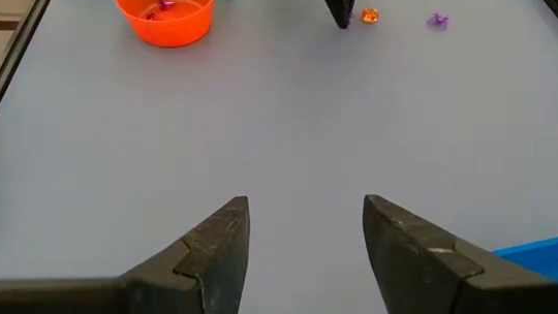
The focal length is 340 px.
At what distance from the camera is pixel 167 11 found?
1.444 ft

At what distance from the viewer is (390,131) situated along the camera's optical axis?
0.361 m

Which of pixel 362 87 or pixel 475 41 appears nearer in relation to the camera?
pixel 362 87

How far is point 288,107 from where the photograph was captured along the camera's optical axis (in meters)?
0.371

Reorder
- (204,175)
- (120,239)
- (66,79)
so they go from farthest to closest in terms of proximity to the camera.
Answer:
(66,79)
(204,175)
(120,239)

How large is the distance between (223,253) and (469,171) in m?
0.337

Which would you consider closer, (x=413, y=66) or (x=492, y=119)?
(x=492, y=119)

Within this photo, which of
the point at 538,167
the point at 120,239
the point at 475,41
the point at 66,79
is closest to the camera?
the point at 120,239

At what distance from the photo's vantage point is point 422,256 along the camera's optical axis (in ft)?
0.233

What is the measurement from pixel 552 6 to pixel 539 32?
72 millimetres

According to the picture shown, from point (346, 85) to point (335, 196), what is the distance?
14.7cm

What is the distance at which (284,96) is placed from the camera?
37.9 cm

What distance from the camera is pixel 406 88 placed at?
15.63 inches

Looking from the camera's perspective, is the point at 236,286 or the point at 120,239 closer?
the point at 236,286

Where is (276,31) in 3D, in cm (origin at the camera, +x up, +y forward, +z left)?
(16.5, 43.9, 0.3)

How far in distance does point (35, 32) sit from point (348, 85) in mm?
401

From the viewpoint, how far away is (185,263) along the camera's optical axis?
63 millimetres

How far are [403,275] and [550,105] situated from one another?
435 mm

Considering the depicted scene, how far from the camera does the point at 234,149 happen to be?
33.8cm

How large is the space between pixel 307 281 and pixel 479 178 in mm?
205

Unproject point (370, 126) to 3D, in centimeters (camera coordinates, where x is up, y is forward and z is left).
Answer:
(3.3, 36.3, -9.8)

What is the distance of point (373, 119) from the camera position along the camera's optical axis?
1.211 feet

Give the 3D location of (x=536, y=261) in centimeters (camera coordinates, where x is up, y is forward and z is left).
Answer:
(-8.2, 26.4, -20.3)
